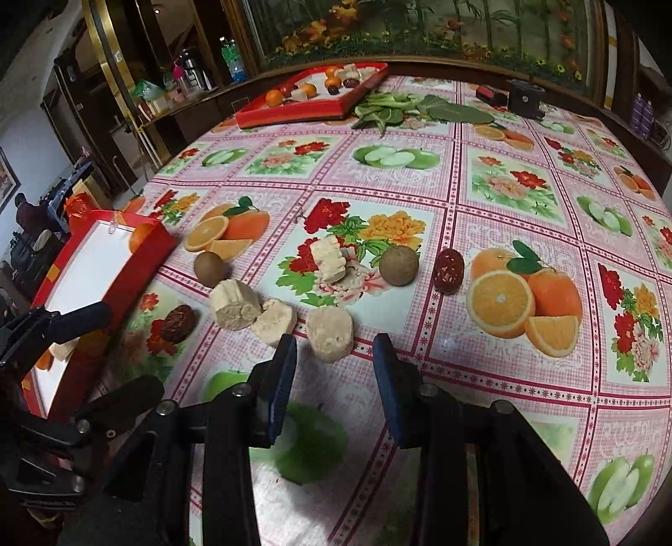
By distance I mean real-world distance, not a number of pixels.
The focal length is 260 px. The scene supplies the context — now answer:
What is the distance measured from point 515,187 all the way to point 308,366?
0.22 metres

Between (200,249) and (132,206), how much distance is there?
0.734 ft

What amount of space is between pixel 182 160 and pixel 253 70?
3.864ft

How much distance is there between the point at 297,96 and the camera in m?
0.36

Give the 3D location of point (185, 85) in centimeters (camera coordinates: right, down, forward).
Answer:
(-99.0, -128.9, 115.6)

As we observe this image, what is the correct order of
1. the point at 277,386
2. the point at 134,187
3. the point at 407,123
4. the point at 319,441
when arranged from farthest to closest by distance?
the point at 134,187
the point at 407,123
the point at 319,441
the point at 277,386

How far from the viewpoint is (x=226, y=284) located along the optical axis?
13.9 cm

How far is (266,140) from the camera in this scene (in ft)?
1.05

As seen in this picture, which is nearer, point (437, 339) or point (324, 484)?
point (324, 484)

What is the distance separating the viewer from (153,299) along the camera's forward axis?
7.15 inches

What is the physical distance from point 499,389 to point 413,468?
5.8 centimetres

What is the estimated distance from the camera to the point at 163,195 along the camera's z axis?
0.959 feet

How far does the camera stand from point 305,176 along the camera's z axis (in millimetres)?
237

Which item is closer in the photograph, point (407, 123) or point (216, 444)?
point (216, 444)

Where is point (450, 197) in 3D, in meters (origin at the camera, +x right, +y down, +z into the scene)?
(0.094, -0.063, 0.184)

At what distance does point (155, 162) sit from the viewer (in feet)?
5.28

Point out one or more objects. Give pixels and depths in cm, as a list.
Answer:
- pale fruit chunk (330,338): 12.4 cm
- bench (462,366): 11.4 cm

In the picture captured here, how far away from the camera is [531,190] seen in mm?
176
